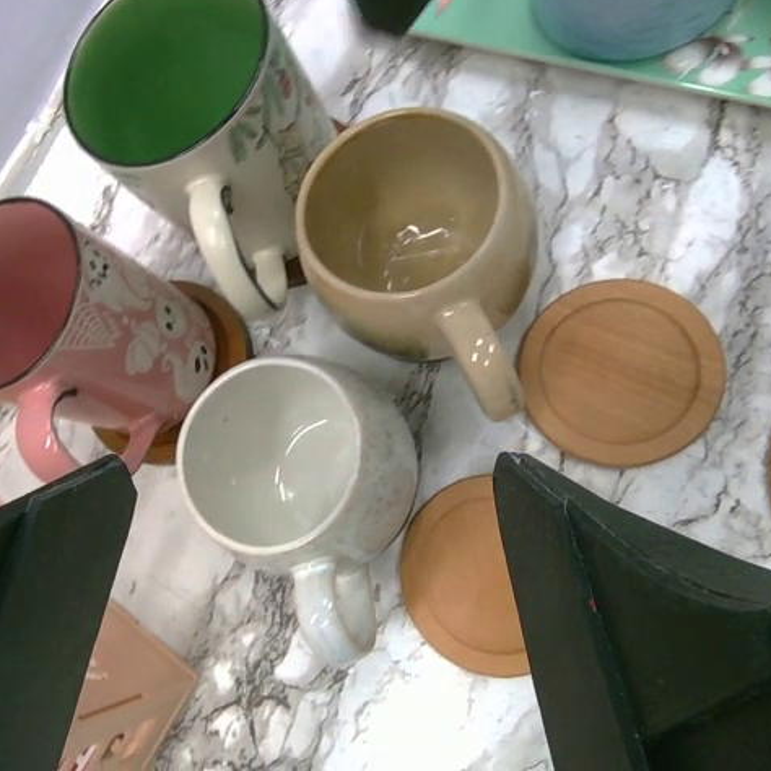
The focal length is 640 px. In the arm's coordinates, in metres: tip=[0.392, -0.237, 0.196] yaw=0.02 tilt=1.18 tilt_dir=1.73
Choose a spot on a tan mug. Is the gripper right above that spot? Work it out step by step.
Tan mug: at (413, 209)
Spot straight below the gripper: (442, 522)
Gap right in the image: about 0.000 m
Gap up in the image: about 0.149 m
Image right, in the arm's axes = (cos(yaw), sin(yaw)) = (cos(0.02), sin(0.02)) = (1.000, 0.020)
Image up, in the arm's axes = (-sin(yaw), cos(yaw)) = (-0.020, 1.000)
Move = gap right * image right + gap up * image up = 0.000 * (1.000, 0.020) + 0.149 * (-0.020, 1.000) = (-0.003, 0.149) m
New position = tip + move = (0.392, -0.237) + (-0.003, 0.149) = (0.389, -0.088) m
Length of the move = sqrt((-0.003)^2 + 0.149^2) = 0.149 m
Lined up (within 0.02 m)? 0.149 >= 0.02, so no
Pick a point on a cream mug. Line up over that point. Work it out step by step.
Cream mug: at (295, 461)
Spot straight below the gripper: (442, 522)
Gap right in the image: about -0.071 m
Gap up in the image: about 0.031 m
Image right, in the arm's axes = (cos(yaw), sin(yaw)) = (cos(0.02), sin(0.02)) = (1.000, 0.020)
Image up, in the arm's axes = (-sin(yaw), cos(yaw)) = (-0.020, 1.000)
Move = gap right * image right + gap up * image up = -0.071 * (1.000, 0.020) + 0.031 * (-0.020, 1.000) = (-0.072, 0.030) m
New position = tip + move = (0.392, -0.237) + (-0.072, 0.030) = (0.320, -0.207) m
Length of the move = sqrt((-0.072)^2 + 0.030^2) = 0.078 m
Lined up before moving (within 0.02 m)? 0.078 >= 0.02, so no
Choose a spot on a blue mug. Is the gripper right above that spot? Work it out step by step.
Blue mug: at (599, 23)
Spot straight below the gripper: (442, 522)
Gap right in the image: about 0.097 m
Gap up in the image: about 0.233 m
Image right, in the arm's axes = (cos(yaw), sin(yaw)) = (cos(0.02), sin(0.02)) = (1.000, 0.020)
Image up, in the arm's axes = (-sin(yaw), cos(yaw)) = (-0.020, 1.000)
Move = gap right * image right + gap up * image up = 0.097 * (1.000, 0.020) + 0.233 * (-0.020, 1.000) = (0.092, 0.235) m
New position = tip + move = (0.392, -0.237) + (0.092, 0.235) = (0.484, -0.002) m
Length of the move = sqrt(0.092^2 + 0.235^2) = 0.252 m
Lined up (within 0.02 m)? 0.252 >= 0.02, so no
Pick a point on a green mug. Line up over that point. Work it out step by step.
Green mug: at (194, 103)
Spot straight below the gripper: (442, 522)
Gap right in the image: about -0.113 m
Gap up in the image: about 0.222 m
Image right, in the arm's axes = (cos(yaw), sin(yaw)) = (cos(0.02), sin(0.02)) = (1.000, 0.020)
Image up, in the arm's axes = (-sin(yaw), cos(yaw)) = (-0.020, 1.000)
Move = gap right * image right + gap up * image up = -0.113 * (1.000, 0.020) + 0.222 * (-0.020, 1.000) = (-0.117, 0.220) m
New position = tip + move = (0.392, -0.237) + (-0.117, 0.220) = (0.275, -0.017) m
Length of the move = sqrt((-0.117)^2 + 0.220^2) = 0.249 m
Lined up before moving (within 0.02 m)? 0.249 >= 0.02, so no
